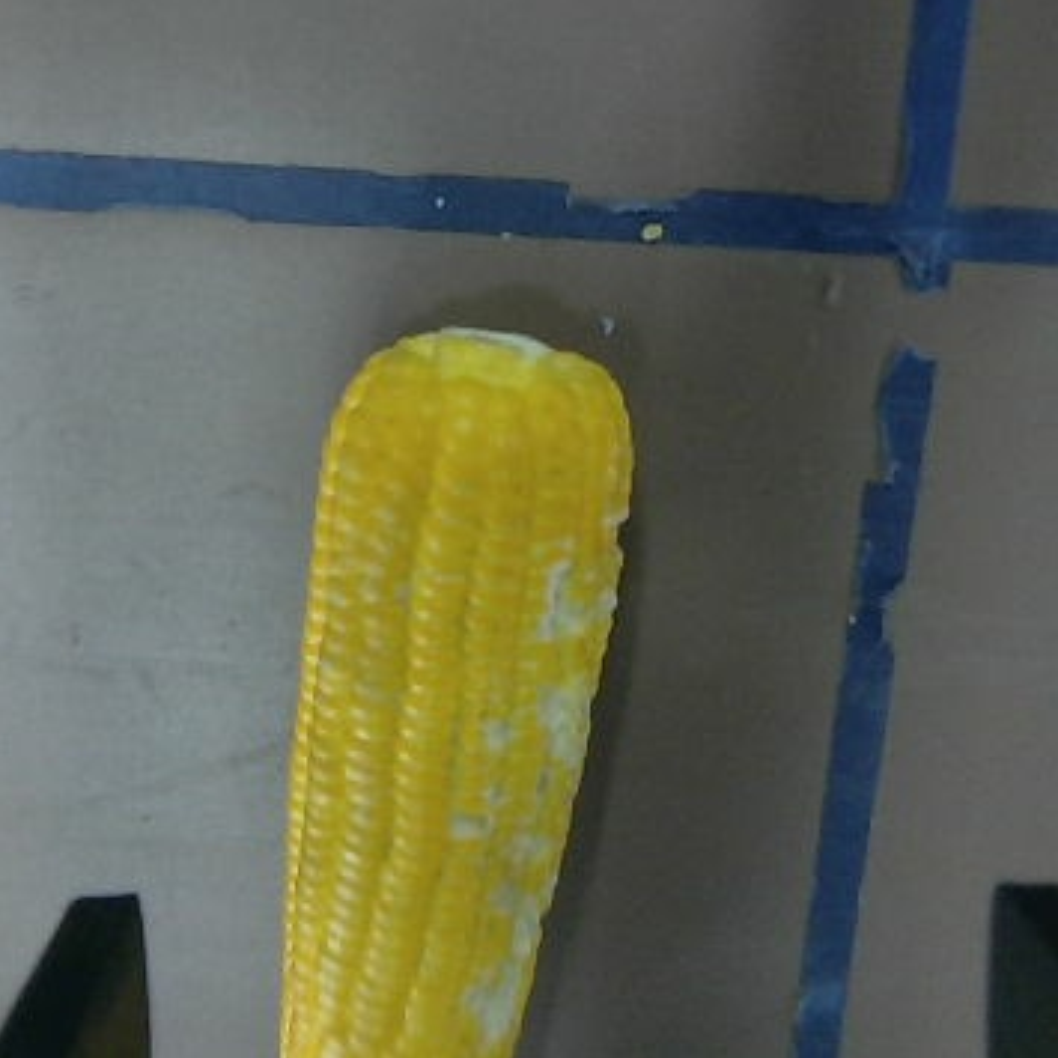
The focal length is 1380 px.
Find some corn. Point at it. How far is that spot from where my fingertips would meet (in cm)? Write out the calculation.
Where the fingertips would meet: at (556, 922), depth ≈ 16.0 cm
Corn: at (478, 460), depth ≈ 22.0 cm
Forward = object depth - fingertip depth = 22.0 - 16.0 = 6.0 cm
Right of the fingertips ≈ -0.8 cm
Down from the fingertips ≈ -5.2 cm
Total distance = √(forward² + right² + down²) = √(6.0² + (-0.8)² + (-5.2)²) = 8.0 cm
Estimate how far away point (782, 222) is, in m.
0.246
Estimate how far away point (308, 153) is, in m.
0.246
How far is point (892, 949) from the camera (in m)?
0.279
